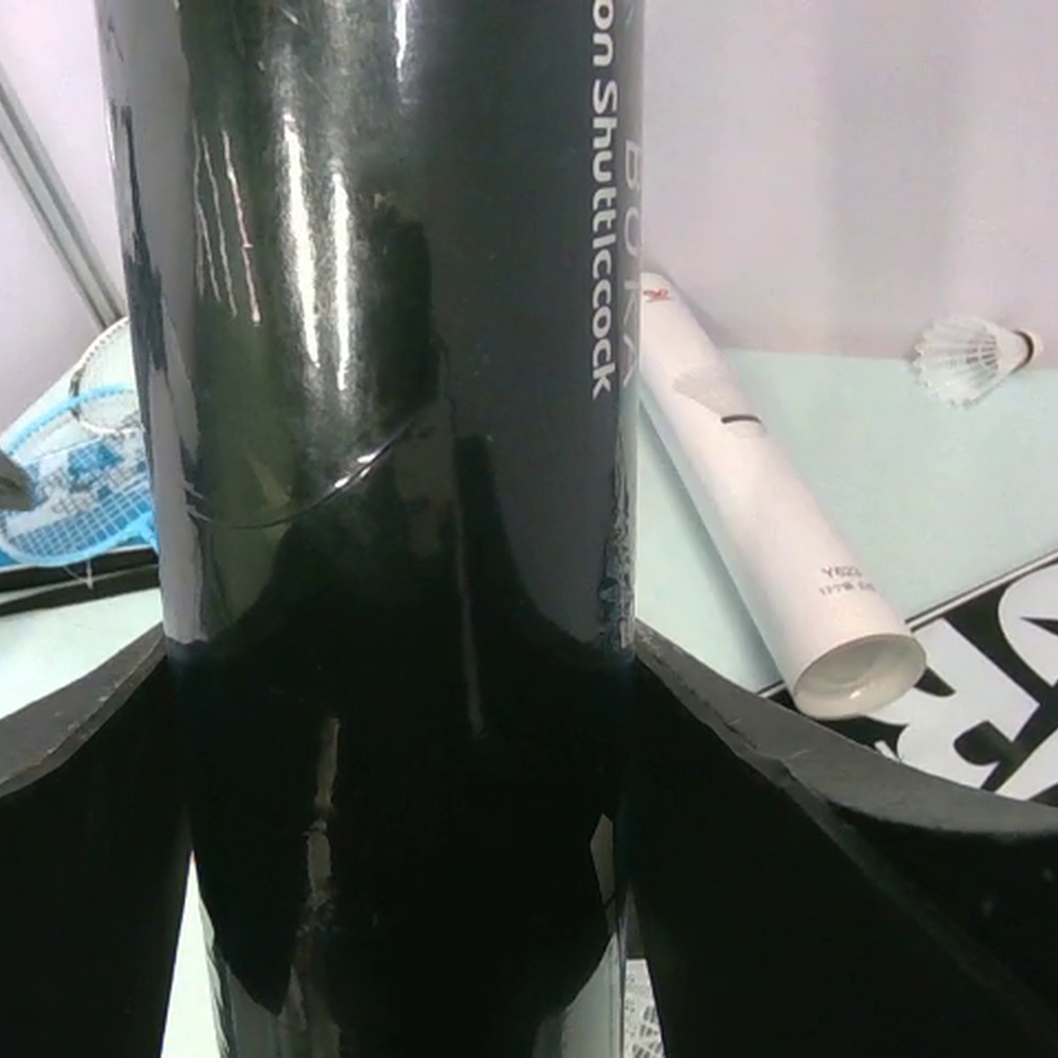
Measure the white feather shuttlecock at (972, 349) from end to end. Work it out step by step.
True size: about 6.7 cm
Opposite edges: (924, 387), (1002, 326)
Size in the image = sqrt((1002 - 924)^2 + (387 - 326)^2) = 99 px
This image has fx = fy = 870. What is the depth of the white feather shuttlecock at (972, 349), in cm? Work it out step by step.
Distance = focal length * true size / size in the image = 870 * 6.7 / 99 = 58.9 cm
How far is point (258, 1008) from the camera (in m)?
0.111
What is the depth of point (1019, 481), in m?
0.544
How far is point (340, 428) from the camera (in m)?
0.089
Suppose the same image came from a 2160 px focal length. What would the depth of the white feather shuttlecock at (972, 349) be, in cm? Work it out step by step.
Distance = focal length * true size / size in the image = 2160 * 6.7 / 99 = 146.2 cm
